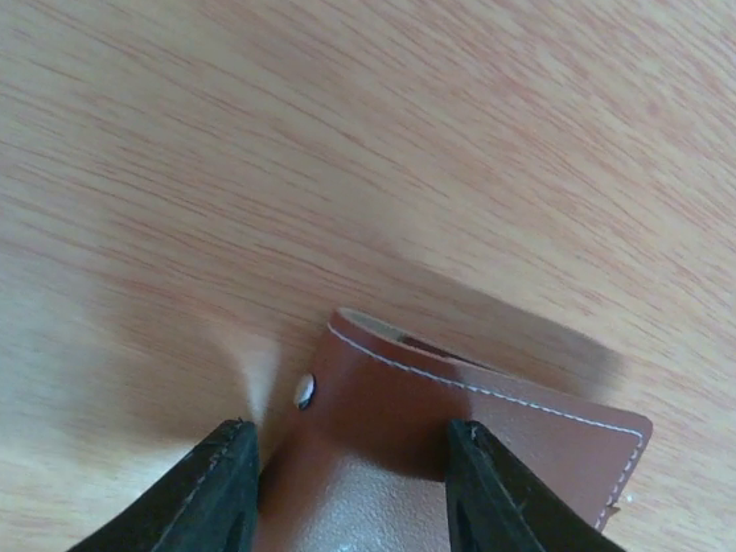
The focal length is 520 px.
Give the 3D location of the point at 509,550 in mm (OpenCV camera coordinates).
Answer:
(18, 35, 67)

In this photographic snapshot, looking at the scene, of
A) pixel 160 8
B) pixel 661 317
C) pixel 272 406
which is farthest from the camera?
pixel 661 317

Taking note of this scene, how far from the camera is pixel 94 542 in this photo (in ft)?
0.183

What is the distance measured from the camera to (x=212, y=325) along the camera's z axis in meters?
0.094

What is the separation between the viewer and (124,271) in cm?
8.7

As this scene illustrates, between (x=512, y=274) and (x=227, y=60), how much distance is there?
68 mm

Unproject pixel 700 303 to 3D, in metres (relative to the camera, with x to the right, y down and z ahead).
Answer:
(0.080, 0.006, 0.126)

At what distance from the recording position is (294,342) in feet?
0.326

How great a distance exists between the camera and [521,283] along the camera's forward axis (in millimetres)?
110

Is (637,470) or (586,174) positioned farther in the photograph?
(637,470)

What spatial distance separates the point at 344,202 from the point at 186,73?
1.33 inches

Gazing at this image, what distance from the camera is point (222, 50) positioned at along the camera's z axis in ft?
0.264

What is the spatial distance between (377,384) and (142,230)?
4.8 cm

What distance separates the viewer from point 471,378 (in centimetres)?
9.2

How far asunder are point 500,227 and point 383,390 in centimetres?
4.1

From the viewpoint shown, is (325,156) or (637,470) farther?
(637,470)

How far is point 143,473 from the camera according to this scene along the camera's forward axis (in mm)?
99

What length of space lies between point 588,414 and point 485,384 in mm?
27

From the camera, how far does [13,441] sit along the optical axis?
90 millimetres

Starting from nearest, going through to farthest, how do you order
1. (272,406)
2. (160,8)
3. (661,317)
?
1. (160,8)
2. (272,406)
3. (661,317)

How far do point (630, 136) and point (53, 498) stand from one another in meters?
0.134

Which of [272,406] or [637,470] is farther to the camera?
[637,470]

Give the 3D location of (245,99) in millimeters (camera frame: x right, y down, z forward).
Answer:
(-20, -29, 84)
